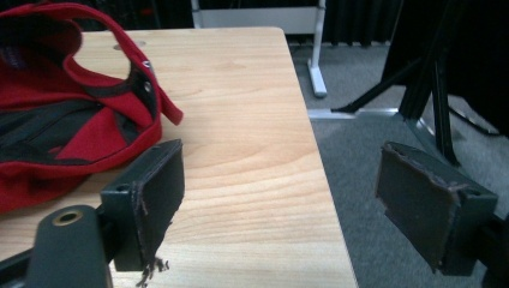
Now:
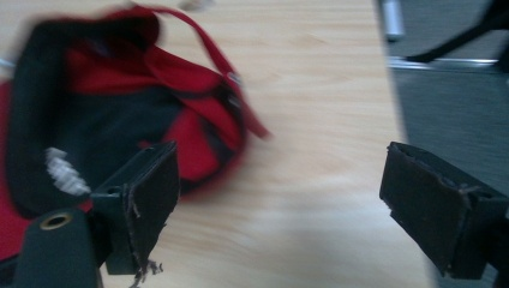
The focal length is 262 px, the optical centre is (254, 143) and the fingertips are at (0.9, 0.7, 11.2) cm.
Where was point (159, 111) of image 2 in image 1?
[71, 117]
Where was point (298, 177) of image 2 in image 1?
[220, 162]
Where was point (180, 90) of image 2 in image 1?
[95, 86]
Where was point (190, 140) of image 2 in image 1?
[103, 134]
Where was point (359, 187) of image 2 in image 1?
[276, 164]
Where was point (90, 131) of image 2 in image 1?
out of view
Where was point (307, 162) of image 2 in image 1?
[228, 150]
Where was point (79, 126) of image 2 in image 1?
out of view
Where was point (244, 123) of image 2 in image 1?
[157, 108]
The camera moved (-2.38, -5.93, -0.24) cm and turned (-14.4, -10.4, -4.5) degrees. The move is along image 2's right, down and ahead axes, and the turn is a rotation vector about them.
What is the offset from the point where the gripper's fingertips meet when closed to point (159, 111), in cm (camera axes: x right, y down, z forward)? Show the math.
Same point in image 1: (71, 117)
Lens distortion: small
Corrected for the turn = (71, 117) rotated by (14.4, 10.4, 4.5) degrees = (131, 41)
Disparity in y = 41 − 111 = -70 px
Pixels from centre = 41 − 143 = -102 px
Depth = (focal length × move down − pixels from centre × move ahead) ÷ disparity = (262 × (-5.93) − (-102) × (-0.24)) ÷ (-70) = (-1553.66 − 24.48) ÷ (-70) = -1578.14 ÷ (-70) = 22.5 cm
Right of the camera = (x − centre x) × depth ÷ focal length = (159 − 254) × 22.5 ÷ 262 = -8.2 cm
Down from the camera = (y − centre y) × depth ÷ focal length = (111 − 143) × 22.5 ÷ 262 = -2.7 cm
From the fingertips = (right, down, depth) − fingertips = (-8.2, -2.7, 22.5) − (0.9, 0.7, 11.2) = (-9.1, -3.4, 11.3) cm
Between the fingers? no
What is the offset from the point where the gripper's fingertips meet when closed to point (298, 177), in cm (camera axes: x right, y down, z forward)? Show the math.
Same point in image 1: (220, 162)
Lens distortion: small
Corrected for the turn = (220, 162) rotated by (14.4, 10.4, 4.5) degrees = (269, 95)
Disparity in y = 95 − 177 = -82 px
Pixels from centre = 95 − 143 = -48 px
Depth = (focal length × move down − pixels from centre × move ahead) ÷ disparity = (262 × (-5.93) − (-48) × (-0.24)) ÷ (-82) = (-1553.66 − 11.52) ÷ (-82) = -1565.18 ÷ (-82) = 19.1 cm
Right of the camera = (x − centre x) × depth ÷ focal length = (298 − 254) × 19.1 ÷ 262 = 3.2 cm
Down from the camera = (y − centre y) × depth ÷ focal length = (177 − 143) × 19.1 ÷ 262 = 2.5 cm
From the fingertips = (right, down, depth) − fingertips = (3.2, 2.5, 19.1) − (0.9, 0.7, 11.2) = (2.3, 1.8, 7.9) cm
Between the fingers? no
